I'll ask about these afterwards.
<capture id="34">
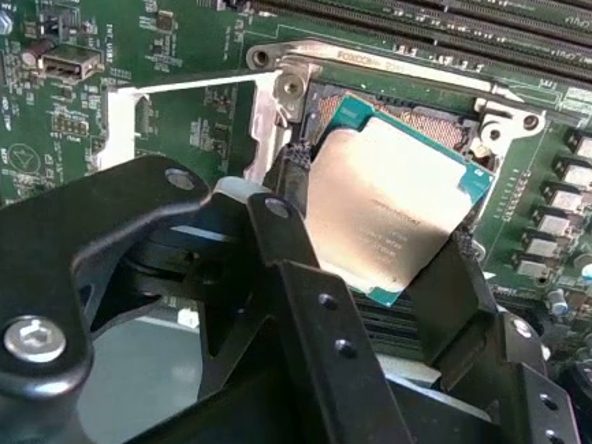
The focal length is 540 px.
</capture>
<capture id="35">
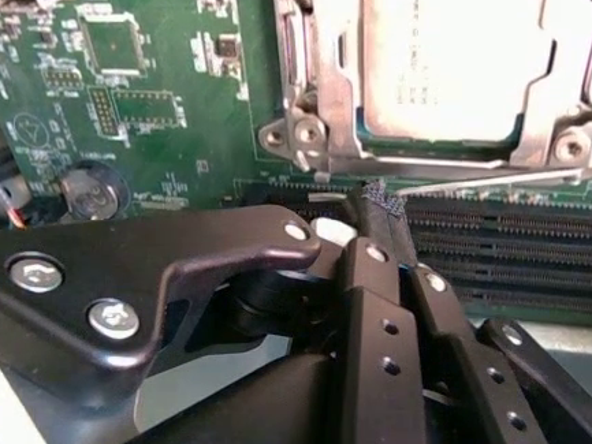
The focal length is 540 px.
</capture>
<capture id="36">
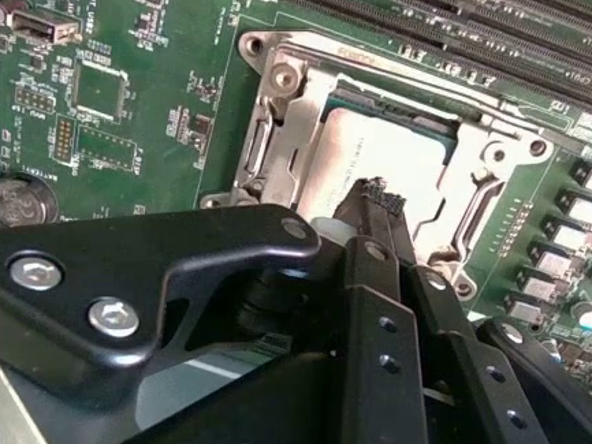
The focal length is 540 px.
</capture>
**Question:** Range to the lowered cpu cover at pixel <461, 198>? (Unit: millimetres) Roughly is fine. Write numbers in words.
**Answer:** one hundred seventy-two millimetres

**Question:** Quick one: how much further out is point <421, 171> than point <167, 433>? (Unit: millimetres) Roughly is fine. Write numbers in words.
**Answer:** one hundred three millimetres

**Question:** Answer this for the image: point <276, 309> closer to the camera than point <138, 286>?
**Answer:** no

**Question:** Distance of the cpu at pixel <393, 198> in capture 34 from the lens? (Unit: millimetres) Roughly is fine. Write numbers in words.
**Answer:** one hundred forty-two millimetres

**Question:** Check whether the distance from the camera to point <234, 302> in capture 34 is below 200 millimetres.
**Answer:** yes

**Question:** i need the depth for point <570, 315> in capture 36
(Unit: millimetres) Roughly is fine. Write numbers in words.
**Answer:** one hundred ninety-one millimetres

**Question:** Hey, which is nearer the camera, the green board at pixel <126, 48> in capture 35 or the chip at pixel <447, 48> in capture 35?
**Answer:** the chip

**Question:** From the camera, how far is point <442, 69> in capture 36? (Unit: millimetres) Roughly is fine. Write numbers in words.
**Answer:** one hundred sixty-two millimetres

